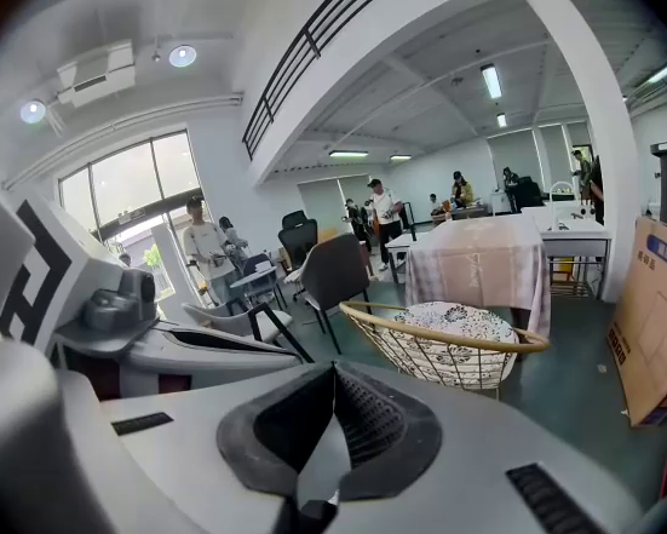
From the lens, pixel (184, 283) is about 3.31m away.
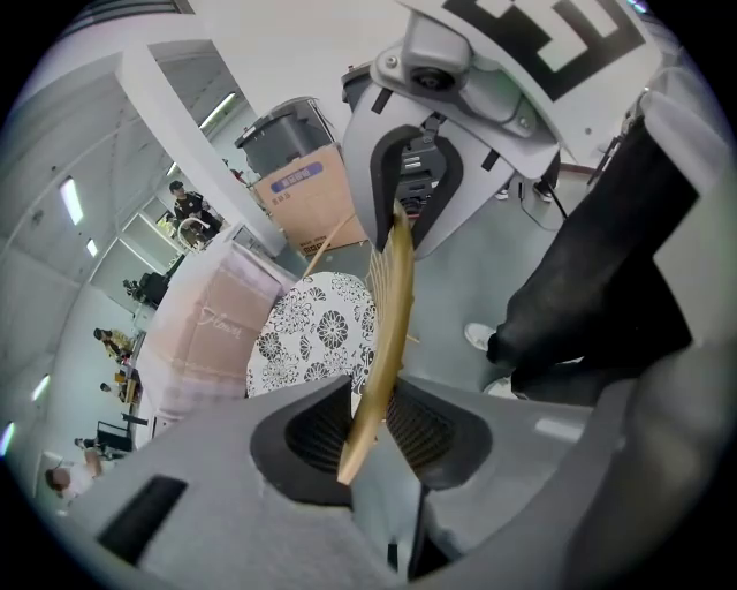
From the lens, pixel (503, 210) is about 1.04m away.
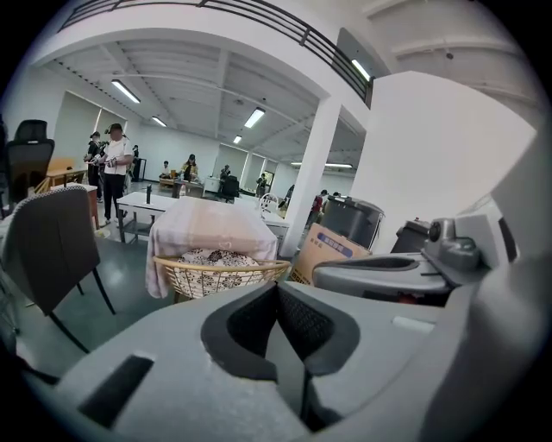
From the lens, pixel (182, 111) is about 2.71m away.
